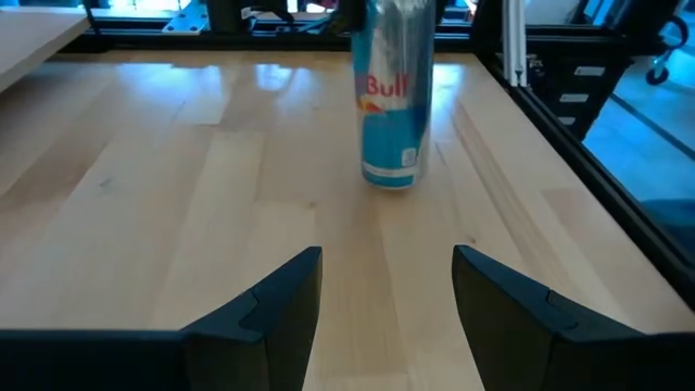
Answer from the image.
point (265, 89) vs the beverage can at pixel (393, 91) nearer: the beverage can at pixel (393, 91)
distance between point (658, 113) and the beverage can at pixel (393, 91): 2.624 metres
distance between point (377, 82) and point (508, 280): 0.173 metres
